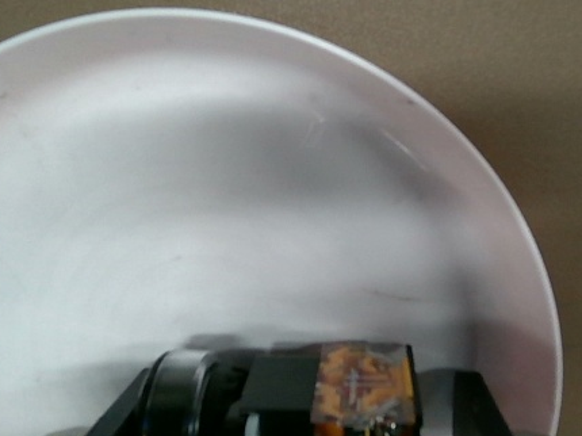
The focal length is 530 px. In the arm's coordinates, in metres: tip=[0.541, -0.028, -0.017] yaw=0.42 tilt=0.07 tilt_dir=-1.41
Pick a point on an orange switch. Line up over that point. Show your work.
Orange switch: pixel (355, 419)
Spot straight below the gripper: (316, 387)
Gap right in the picture ≈ 0.013 m
Gap up in the picture ≈ 0.021 m (as if seen from straight overhead; perspective puts the point's pixel below the landing spot)
Picture right, in the arm's axes = (cos(yaw), sin(yaw)) = (cos(0.42), sin(0.42)) = (0.913, 0.408)
Picture up, in the arm's axes = (-sin(yaw), cos(yaw)) = (-0.408, 0.913)
Move = gap right × picture right + gap up × picture up = 0.013 × (0.913, 0.408) + 0.021 × (-0.408, 0.913) = (0.003, 0.024) m
New position = tip + move = (0.541, -0.028) + (0.003, 0.024) = (0.544, -0.004) m
Length of the move = √(0.003² + 0.024²) = 0.024 m
Lined up to begin with (within 0.02 m)? 0.024 ≥ 0.02, so no
